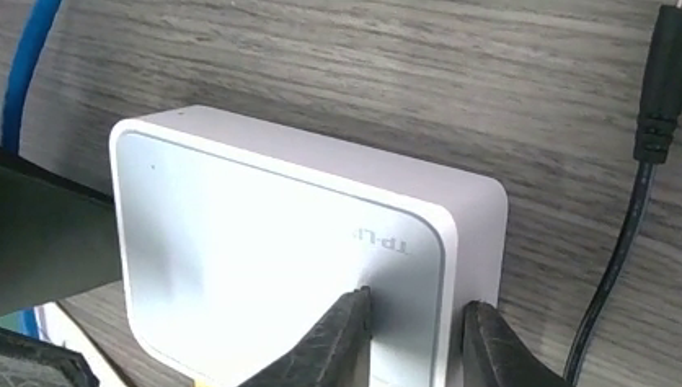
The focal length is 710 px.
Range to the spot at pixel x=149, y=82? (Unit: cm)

Roughly 21.0 centimeters

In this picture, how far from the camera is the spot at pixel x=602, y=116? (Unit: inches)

Roughly 5.0 inches

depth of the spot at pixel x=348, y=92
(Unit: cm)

Roughly 16.5 centimeters

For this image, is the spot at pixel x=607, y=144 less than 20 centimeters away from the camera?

Yes

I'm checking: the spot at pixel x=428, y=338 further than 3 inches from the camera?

Yes

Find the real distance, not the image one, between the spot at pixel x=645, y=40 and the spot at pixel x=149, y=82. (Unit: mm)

Roughly 140 millimeters

